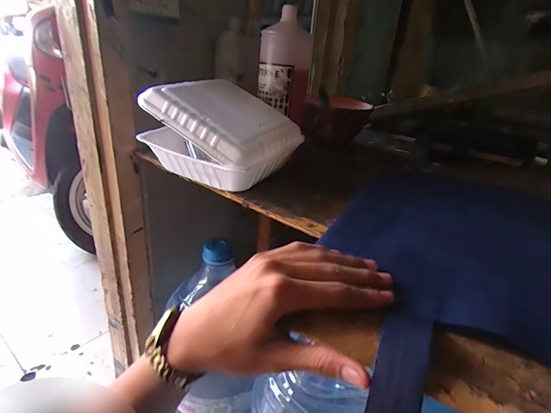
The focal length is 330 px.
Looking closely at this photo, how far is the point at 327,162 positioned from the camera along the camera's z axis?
0.600 metres

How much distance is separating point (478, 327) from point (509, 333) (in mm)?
22

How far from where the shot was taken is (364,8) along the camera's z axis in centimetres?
103.1

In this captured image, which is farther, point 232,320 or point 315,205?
point 315,205

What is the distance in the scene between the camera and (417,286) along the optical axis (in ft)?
0.915

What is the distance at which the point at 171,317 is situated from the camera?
0.899 feet

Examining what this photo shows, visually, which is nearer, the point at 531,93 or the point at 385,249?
the point at 385,249

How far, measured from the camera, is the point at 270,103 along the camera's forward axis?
1.758 feet

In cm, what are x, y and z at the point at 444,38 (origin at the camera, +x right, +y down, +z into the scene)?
(87.0, -86.3, 171.3)

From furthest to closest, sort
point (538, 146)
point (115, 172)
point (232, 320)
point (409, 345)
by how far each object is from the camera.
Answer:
point (538, 146) → point (115, 172) → point (232, 320) → point (409, 345)

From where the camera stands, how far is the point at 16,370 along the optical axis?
3.036 feet

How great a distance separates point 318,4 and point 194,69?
0.590 meters

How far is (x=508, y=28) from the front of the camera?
157.5 cm

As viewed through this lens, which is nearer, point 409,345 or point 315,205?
point 409,345

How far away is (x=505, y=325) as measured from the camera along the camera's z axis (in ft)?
0.800

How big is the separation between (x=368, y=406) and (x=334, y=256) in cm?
11.1

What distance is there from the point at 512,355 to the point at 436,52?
1914 millimetres

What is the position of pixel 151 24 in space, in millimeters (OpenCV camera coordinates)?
(-198, -289, 530)

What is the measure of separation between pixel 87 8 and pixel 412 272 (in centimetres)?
54.7

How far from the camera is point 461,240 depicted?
357 millimetres

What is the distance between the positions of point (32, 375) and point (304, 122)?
991mm

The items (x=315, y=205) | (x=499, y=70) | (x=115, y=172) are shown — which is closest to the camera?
(x=315, y=205)

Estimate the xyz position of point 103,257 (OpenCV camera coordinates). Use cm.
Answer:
(-34.7, 10.3, 67.3)
